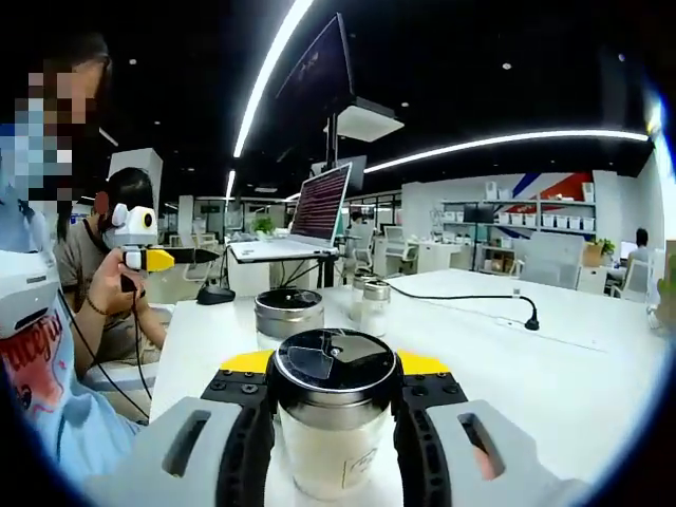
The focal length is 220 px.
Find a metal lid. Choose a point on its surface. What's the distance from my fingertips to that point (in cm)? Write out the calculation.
Where the fingertips would meet: at (354, 343), depth ≈ 12.8 cm
Metal lid: at (289, 313), depth ≈ 14.6 cm
Forward = object depth − fingertip depth = 14.6 − 12.8 = 1.8 cm
Right of the fingertips ≈ -4.3 cm
Down from the fingertips ≈ -1.4 cm
Total distance = √(forward² + right² + down²) = √(1.8² + (-4.3)² + (-1.4)²) = 4.9 cm
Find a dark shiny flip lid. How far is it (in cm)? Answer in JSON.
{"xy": [333, 364], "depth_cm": 8.6}
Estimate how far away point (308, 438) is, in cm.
7.4
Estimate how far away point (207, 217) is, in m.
4.462
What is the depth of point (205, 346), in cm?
27.5
